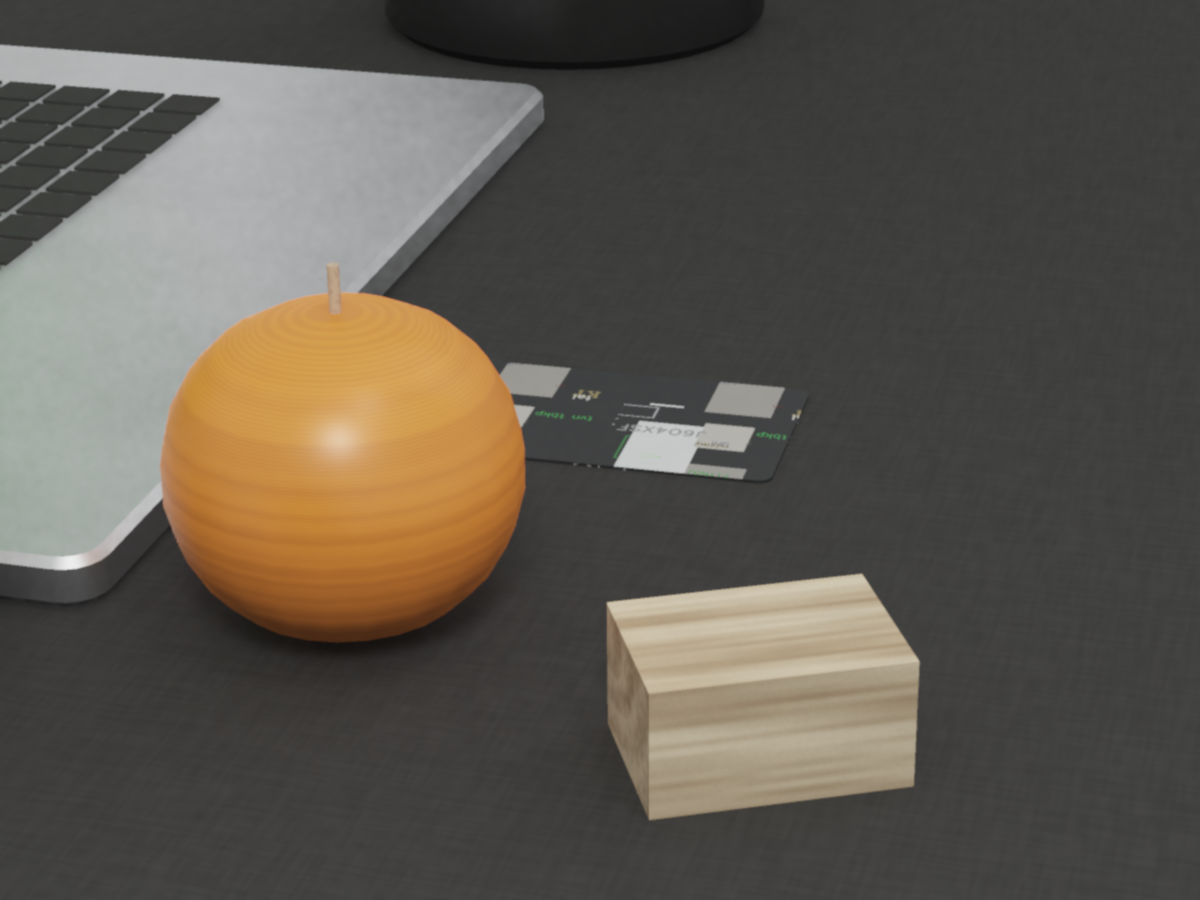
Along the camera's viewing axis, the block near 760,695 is 0.497 metres out.
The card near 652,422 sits 0.662 metres from the camera.
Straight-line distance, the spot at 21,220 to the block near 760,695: 0.344 metres.
